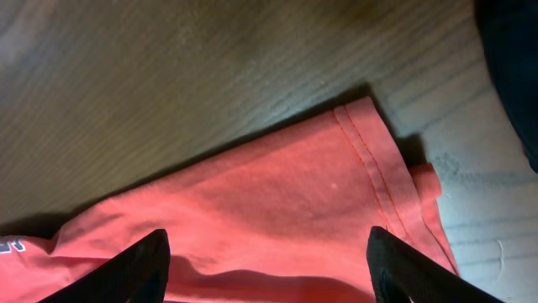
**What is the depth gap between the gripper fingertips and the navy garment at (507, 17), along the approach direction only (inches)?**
1.8 in more.

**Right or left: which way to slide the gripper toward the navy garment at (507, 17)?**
Should be right.

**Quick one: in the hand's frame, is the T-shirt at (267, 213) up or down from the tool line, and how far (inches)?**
The up/down move of the end effector in its own frame that lines it up with the T-shirt at (267, 213) is 1.5 in down.

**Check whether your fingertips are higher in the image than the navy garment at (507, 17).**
No.

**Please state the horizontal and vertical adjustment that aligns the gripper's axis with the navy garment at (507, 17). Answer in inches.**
It's 3.6 in to the right and 2.9 in up.

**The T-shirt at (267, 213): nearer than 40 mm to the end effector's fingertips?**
No.

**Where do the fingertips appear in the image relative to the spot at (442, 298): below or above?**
The fingertips appear above the spot at (442, 298) in the image.

